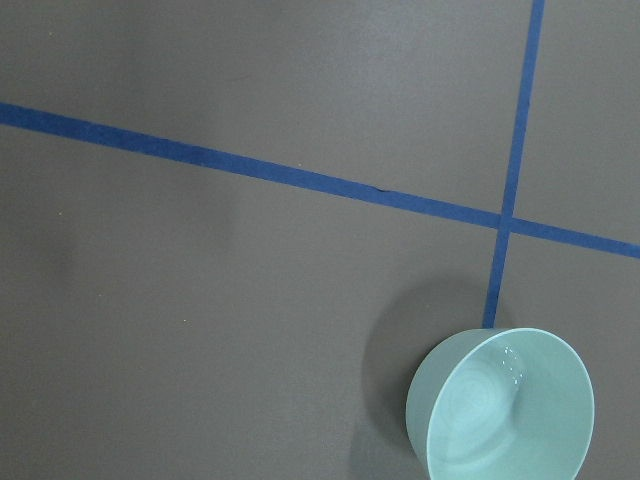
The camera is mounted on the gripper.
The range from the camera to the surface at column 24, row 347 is 22.2 centimeters.
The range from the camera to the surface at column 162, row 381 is 24.4 centimeters.
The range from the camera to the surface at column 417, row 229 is 28.8 centimeters.
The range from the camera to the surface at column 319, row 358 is 27.2 centimeters.
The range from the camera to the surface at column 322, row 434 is 27.6 centimeters.
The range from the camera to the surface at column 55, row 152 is 22.1 centimeters.
